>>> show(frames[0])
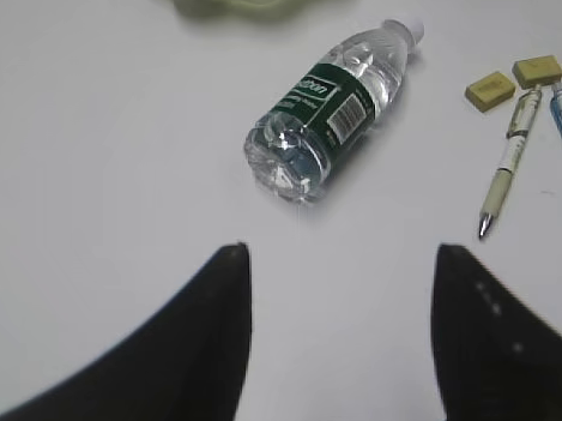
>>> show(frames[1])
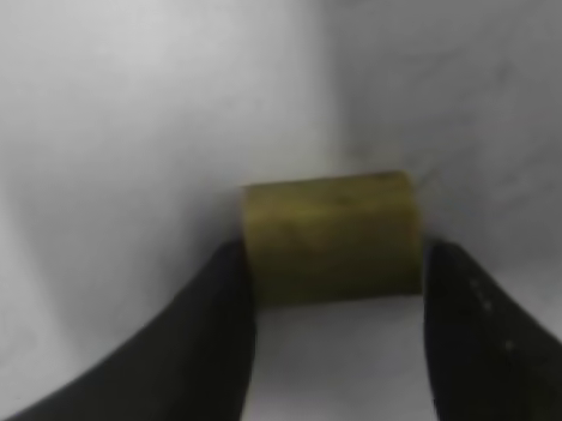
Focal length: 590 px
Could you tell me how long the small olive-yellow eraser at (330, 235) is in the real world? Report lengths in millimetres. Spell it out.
Thirty-three millimetres

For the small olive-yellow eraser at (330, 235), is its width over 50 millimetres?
No

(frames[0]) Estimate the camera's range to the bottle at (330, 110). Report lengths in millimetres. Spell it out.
Three hundred eighty millimetres

